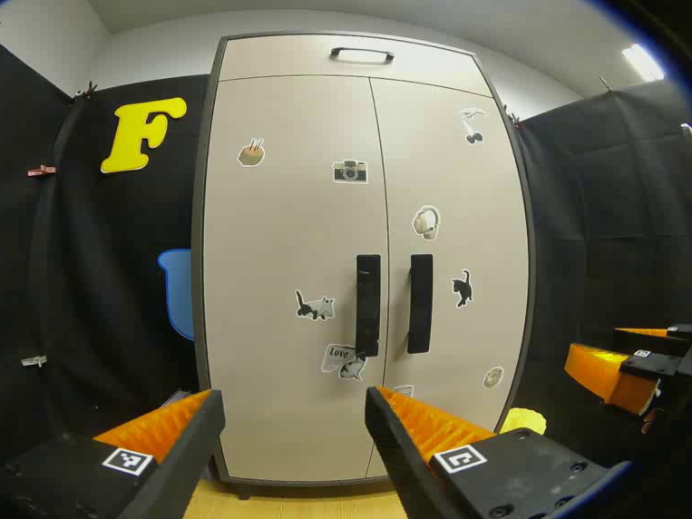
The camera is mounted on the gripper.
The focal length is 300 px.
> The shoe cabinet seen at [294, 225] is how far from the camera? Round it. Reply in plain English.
The shoe cabinet seen at [294, 225] sits about 38 centimetres away.
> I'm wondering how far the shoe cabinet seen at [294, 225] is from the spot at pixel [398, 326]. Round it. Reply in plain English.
They're about 21 centimetres apart.
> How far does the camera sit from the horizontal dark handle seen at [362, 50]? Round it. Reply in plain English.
Maybe 40 centimetres.
